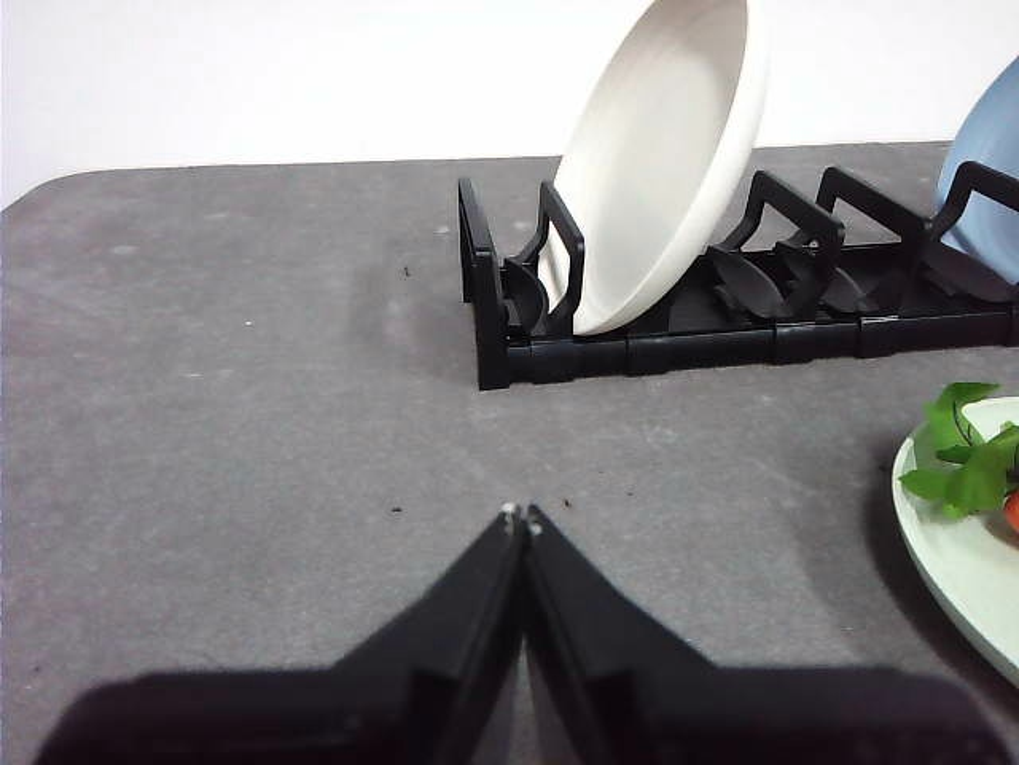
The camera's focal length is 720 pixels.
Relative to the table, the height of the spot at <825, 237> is 68 millimetres.
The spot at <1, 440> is 0 millimetres above the table.
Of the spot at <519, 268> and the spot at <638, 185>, the spot at <519, 268> is lower.
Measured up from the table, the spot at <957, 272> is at 20 millimetres.
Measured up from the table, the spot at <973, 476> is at 31 millimetres.
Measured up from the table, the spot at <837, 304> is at 24 millimetres.
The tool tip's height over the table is 116 millimetres.
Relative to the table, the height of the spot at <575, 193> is 62 millimetres.
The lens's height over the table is 211 millimetres.
